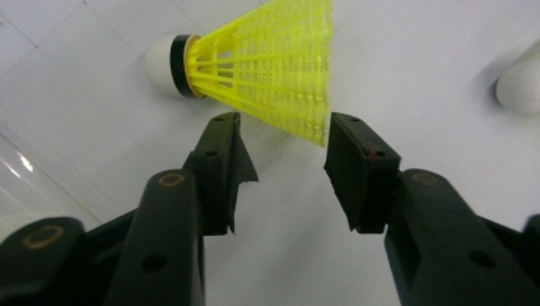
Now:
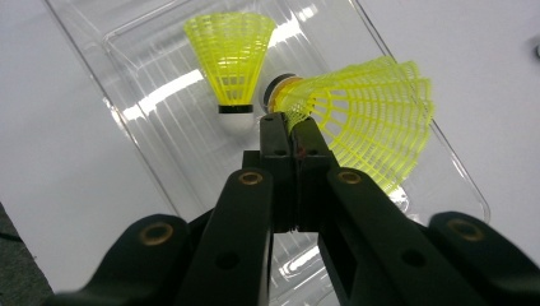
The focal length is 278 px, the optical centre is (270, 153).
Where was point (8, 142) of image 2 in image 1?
out of view
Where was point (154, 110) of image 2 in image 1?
out of view
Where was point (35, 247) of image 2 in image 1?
out of view
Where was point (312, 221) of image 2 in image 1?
on the gripper
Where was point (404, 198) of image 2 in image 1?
out of view
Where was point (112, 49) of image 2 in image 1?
out of view
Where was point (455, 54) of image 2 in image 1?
hidden
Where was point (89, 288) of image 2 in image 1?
on the gripper
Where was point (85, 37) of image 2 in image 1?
out of view
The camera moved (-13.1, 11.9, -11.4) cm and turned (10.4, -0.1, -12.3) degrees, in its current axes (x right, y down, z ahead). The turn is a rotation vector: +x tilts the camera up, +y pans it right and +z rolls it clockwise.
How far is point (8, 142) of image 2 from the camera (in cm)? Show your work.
Same point in image 1: out of view, so can't triangulate
Estimated depth ≈ 20.6 cm
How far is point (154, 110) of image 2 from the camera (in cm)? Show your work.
Same point in image 1: out of view, so can't triangulate
Estimated depth ≈ 22.0 cm
